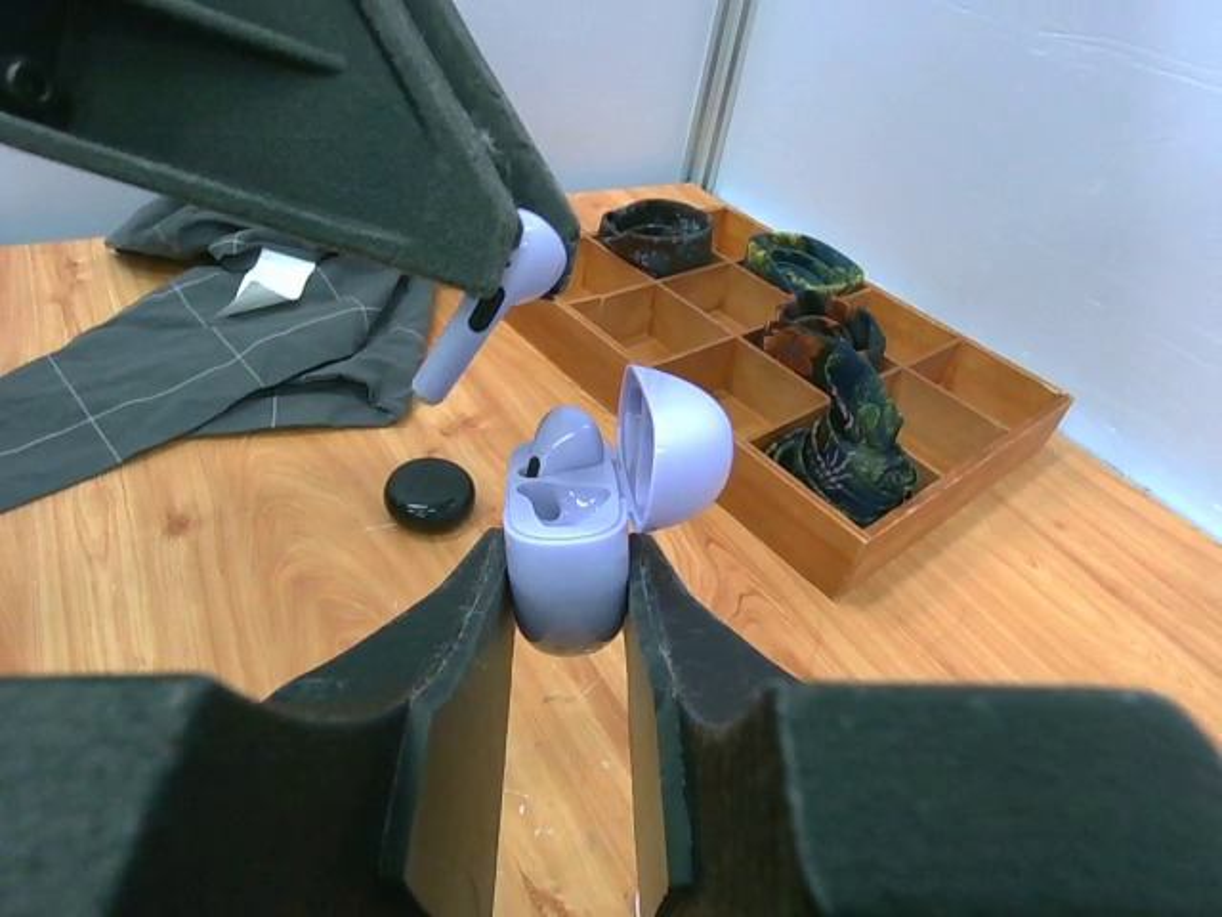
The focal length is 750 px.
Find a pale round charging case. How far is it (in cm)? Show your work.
Location: (669, 467)
Edges: (516, 609), (685, 380)
Span in pixels = √((685 - 516)² + (609 - 380)²) = 285 px
Actual span ≈ 4.7 cm
Distance from the camera = focal length × actual span / span in pixels = 750 × 4.7 / 285 = 12.4 cm
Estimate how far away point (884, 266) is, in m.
0.709
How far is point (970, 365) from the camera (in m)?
0.565
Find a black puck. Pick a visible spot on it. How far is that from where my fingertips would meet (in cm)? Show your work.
Where the fingertips would meet: at (573, 551), depth ≈ 14.9 cm
Black puck: at (430, 491), depth ≈ 40.2 cm
Forward = object depth - fingertip depth = 40.2 - 14.9 = 25.3 cm
Right of the fingertips ≈ -8.8 cm
Down from the fingertips ≈ 0.1 cm
Distance = √(forward² + right² + down²) = √(25.3² + (-8.8)² + 0.1²) = 26.8 cm
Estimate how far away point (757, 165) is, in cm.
82.0
